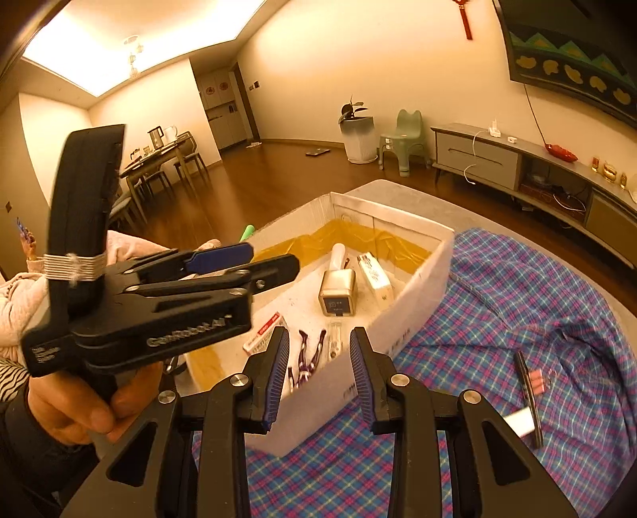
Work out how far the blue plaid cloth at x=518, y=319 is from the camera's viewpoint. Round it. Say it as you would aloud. twenty-six centimetres
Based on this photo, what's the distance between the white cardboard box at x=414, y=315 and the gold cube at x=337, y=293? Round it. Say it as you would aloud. eleven centimetres
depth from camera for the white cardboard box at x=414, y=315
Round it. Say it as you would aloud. twenty-five centimetres
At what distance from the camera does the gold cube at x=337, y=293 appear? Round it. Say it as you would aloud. thirty-two centimetres
